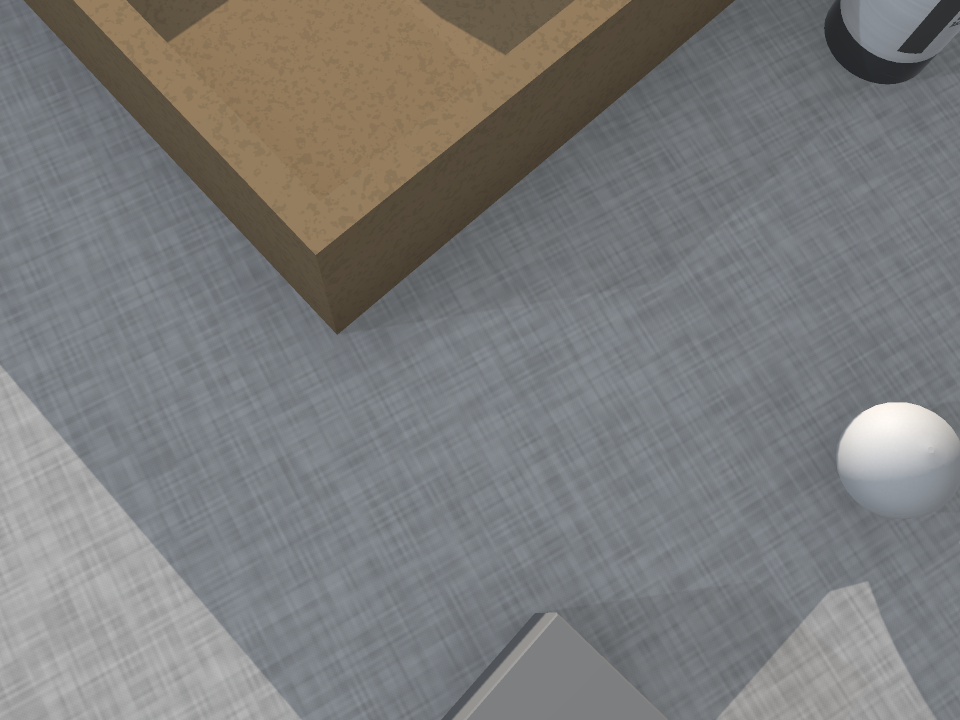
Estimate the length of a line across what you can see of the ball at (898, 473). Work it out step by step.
Actual size ≈ 3.8 cm
Edges: (898, 403), (898, 518)
Size in the image = 518 − 403 = 115 px
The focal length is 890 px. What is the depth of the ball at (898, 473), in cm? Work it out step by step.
Distance from the camera = focal length × actual size ÷ size in the image = 890 × 3.8 ÷ 115 = 29.4 cm
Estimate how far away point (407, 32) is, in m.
0.36
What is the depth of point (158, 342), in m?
0.32
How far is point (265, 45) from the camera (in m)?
0.35
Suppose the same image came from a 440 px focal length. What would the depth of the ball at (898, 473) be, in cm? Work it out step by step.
Distance from the camera = focal length × actual size ÷ size in the image = 440 × 3.8 ÷ 115 = 14.5 cm
